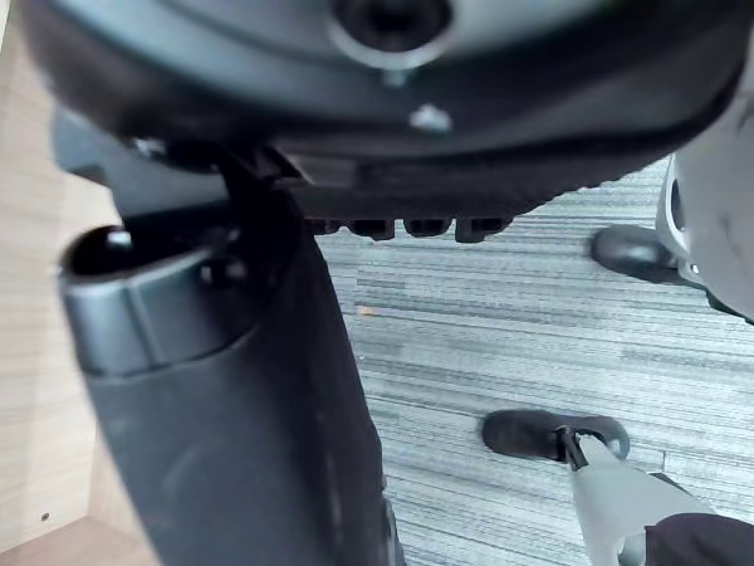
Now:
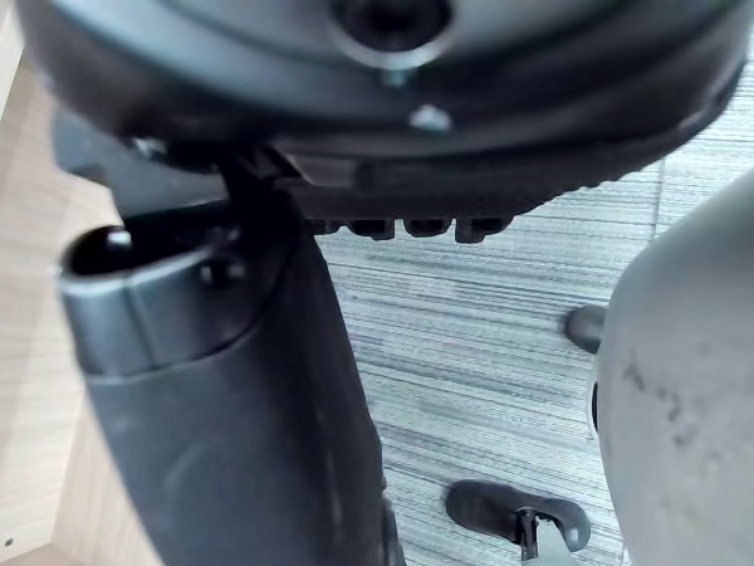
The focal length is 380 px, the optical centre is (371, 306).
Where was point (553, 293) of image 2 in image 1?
[577, 217]
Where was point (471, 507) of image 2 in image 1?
[509, 434]
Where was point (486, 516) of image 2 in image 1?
[525, 440]
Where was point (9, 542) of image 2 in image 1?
[46, 517]
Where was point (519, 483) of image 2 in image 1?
[554, 407]
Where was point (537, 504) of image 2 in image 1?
[575, 422]
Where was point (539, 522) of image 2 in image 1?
[580, 437]
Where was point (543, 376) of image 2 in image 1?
[572, 301]
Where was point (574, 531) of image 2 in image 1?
[616, 442]
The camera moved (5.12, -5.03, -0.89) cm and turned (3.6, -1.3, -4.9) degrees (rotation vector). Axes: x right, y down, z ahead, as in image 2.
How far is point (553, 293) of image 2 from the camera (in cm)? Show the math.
Same point in image 1: (577, 217)
Lens distortion: small
With the camera's turn undone = (577, 217) rotated by (-3.6, 1.3, 4.9) degrees = (592, 259)
Shift in x = 592 - 553 = 39 px
Pixels from centre = 592 - 371 = 221 px
Depth = (focal length * move right - pixels from centre * move ahead) / shift = (380 * 5.12 - 221 * (-0.89)) / 39 = (1945.6 - (-196.69)) / 39 = 2142.29 / 39 = 54.9 cm
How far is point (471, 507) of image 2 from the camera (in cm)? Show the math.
Same point in image 1: (509, 434)
Lens distortion: small
With the camera's turn undone = (509, 434) rotated by (-3.6, 1.3, 4.9) degrees = (509, 475)
Shift in x = 509 - 471 = 38 px
Pixels from centre = 509 - 371 = 138 px
Depth = (focal length * move right - pixels from centre * move ahead) / shift = (380 * 5.12 - 138 * (-0.89)) / 38 = (1945.6 - (-122.82)) / 38 = 2068.42 / 38 = 54.4 cm
